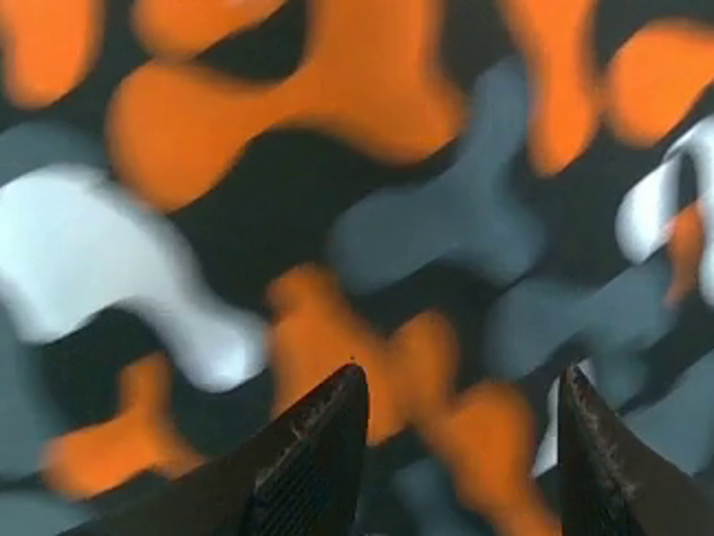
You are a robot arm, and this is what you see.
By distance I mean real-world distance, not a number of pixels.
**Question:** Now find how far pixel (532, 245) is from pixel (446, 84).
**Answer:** Approximately 41 mm.

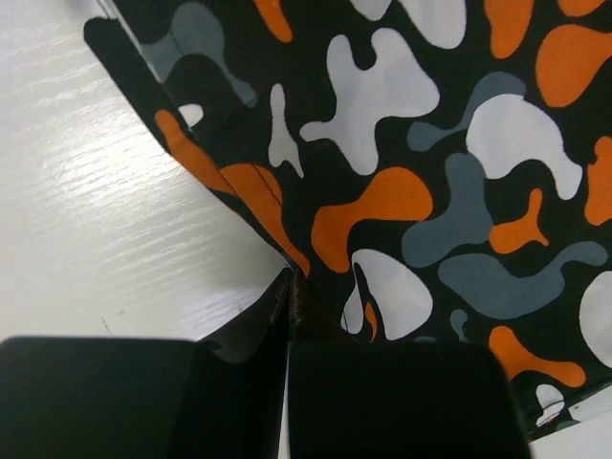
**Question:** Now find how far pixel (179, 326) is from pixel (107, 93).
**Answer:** Approximately 90 mm.

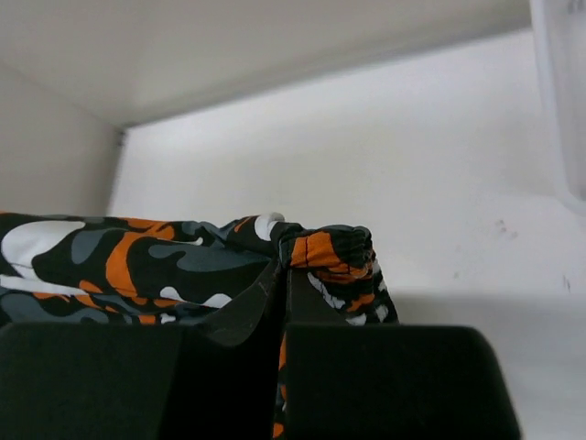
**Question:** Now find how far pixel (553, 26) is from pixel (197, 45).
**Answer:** Approximately 532 mm.

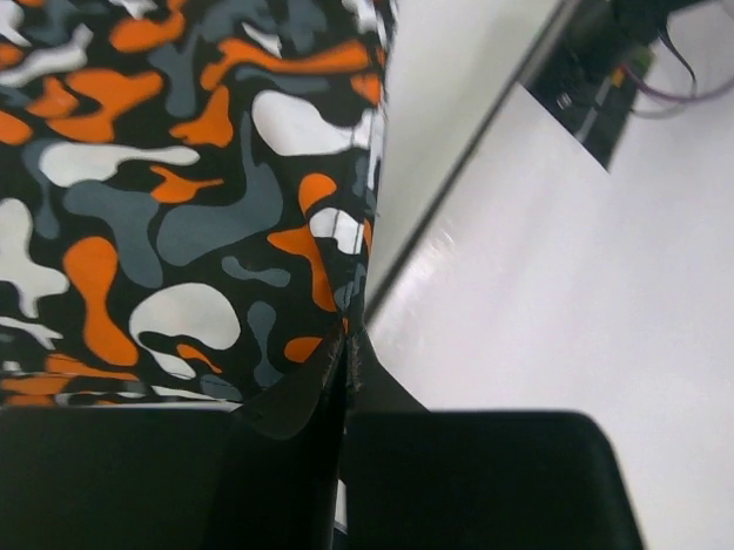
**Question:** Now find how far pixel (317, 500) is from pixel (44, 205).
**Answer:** Approximately 226 mm.

